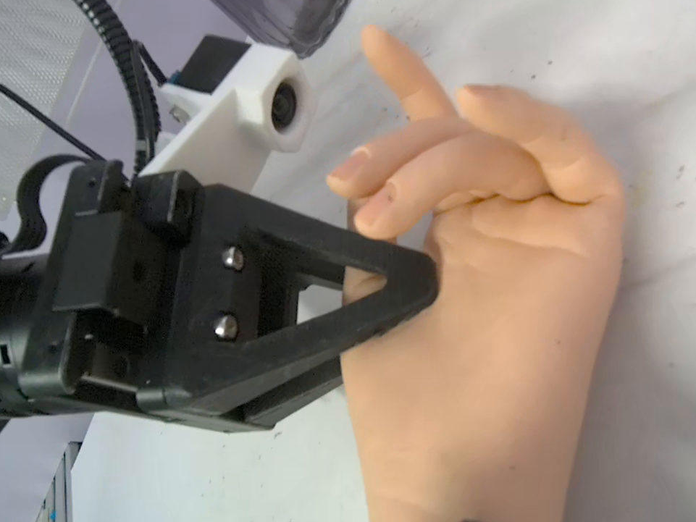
Camera distance of the spot at pixel 508,518?
(1) 0.029 metres
(2) 0.110 metres
(3) 0.057 metres
(4) 0.015 metres
Answer:
2
The spot at pixel 5,267 vs the spot at pixel 670,397: how much deeper into the scene is the first?
(1) 0.037 metres
(2) 0.078 metres
(3) 0.165 metres
Answer:
2
Camera-to-spot at pixel 521,207 range?
(1) 0.136 metres
(2) 0.291 metres
Answer:
1
What's the as-the-crow-flies distance from the spot at pixel 521,207 to the spot at pixel 118,312?
(1) 0.114 metres
(2) 0.017 metres
(3) 0.032 metres
(4) 0.060 metres
Answer:
1
Length of the straight line joining the spot at pixel 269,224 and the spot at pixel 670,397?
(1) 0.238 metres
(2) 0.121 metres
Answer:
2
Camera-to-spot at pixel 269,224 range?
(1) 0.072 metres
(2) 0.033 metres
(3) 0.159 metres
Answer:
3
Taking depth into account, what's the distance between the spot at pixel 5,267 and the spot at pixel 27,313?
(1) 0.050 metres
(2) 0.012 metres
(3) 0.025 metres
(4) 0.006 metres
Answer:
3
